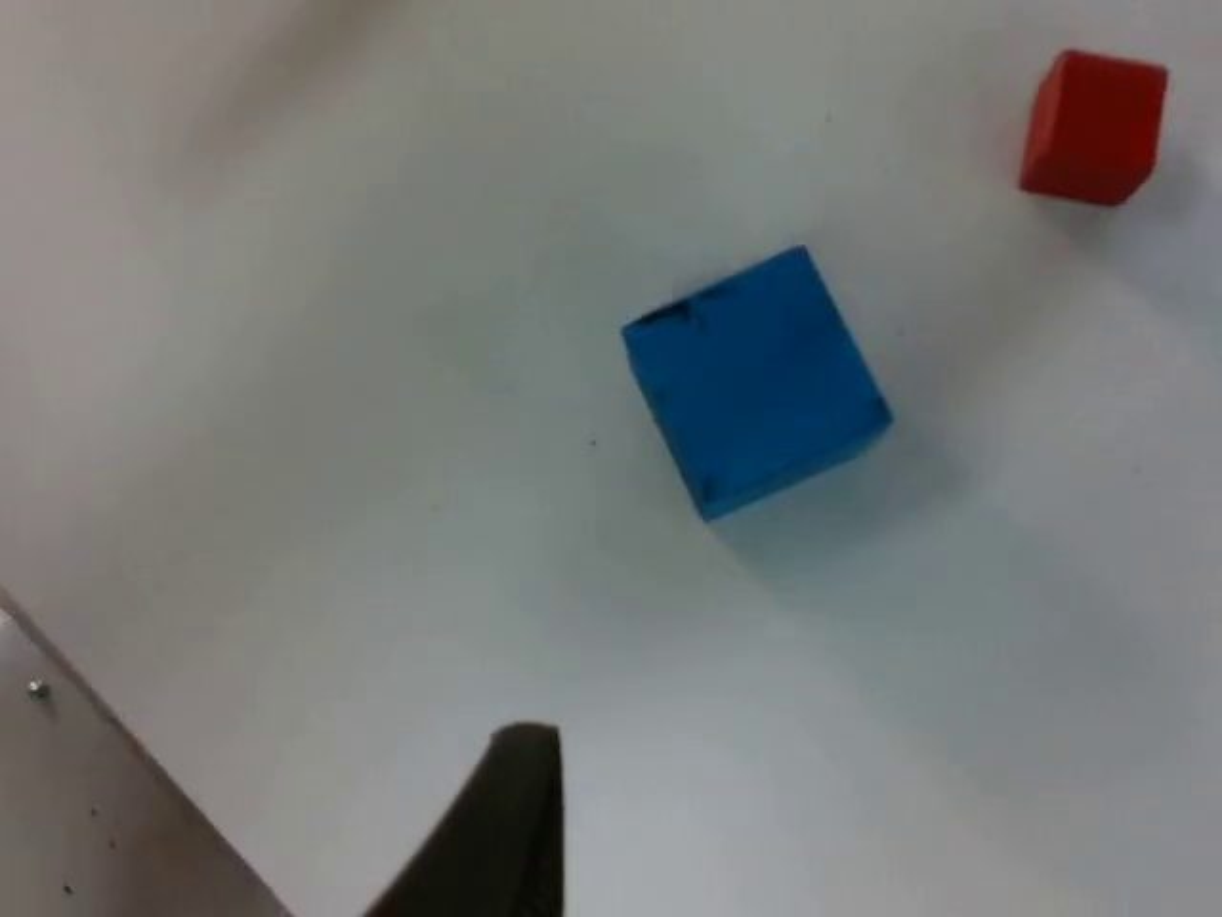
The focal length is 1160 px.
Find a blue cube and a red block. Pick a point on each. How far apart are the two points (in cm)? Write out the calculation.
Blue cube: at (755, 381), depth ≈ 27.6 cm
Red block: at (1093, 125), depth ≈ 30.1 cm
Gap across the image ≈ 11.2 cm
Depth gap = 30.1 - 27.6 = 2.5 cm
Straight-line distance = √(gap across the image² + depth gap²) = √(11.2² + 2.5²) = 11.5 cm
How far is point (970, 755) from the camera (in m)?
0.31
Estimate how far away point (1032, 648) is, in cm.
31.0
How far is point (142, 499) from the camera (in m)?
0.33
